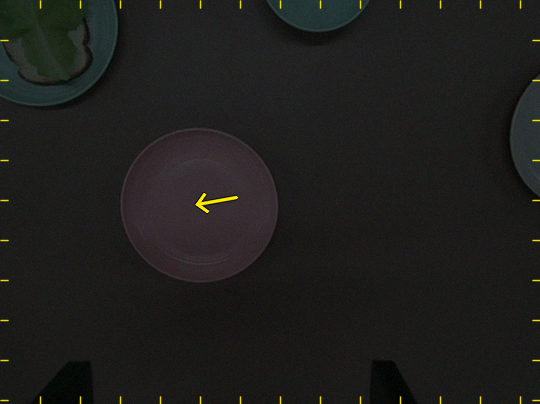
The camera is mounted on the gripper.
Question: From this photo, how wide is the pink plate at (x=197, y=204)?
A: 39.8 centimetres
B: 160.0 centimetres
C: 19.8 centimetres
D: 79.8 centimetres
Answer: C

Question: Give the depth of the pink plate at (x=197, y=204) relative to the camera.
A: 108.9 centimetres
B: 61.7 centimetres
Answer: B

